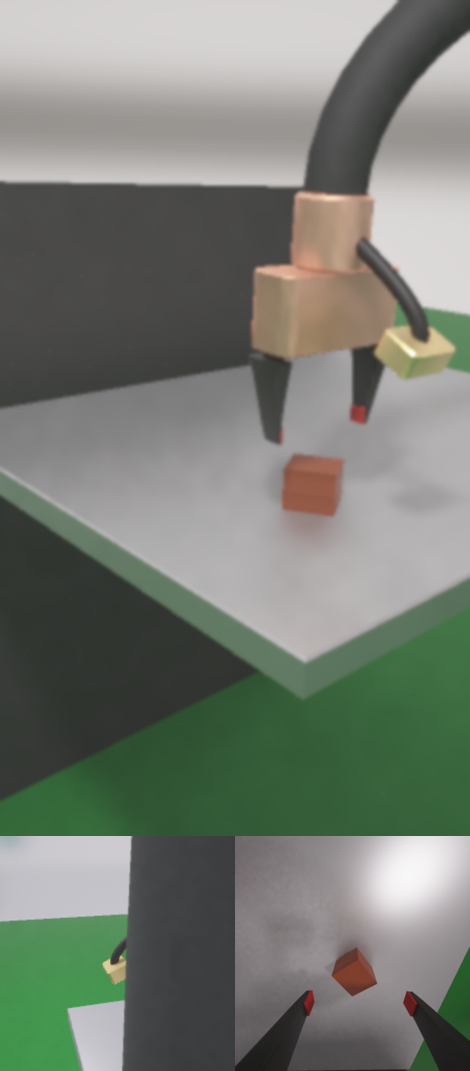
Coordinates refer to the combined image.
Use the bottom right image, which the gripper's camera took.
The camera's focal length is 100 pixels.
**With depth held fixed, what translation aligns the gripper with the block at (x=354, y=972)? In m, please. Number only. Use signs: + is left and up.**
0.004, 0.007

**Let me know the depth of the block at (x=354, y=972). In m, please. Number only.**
0.128

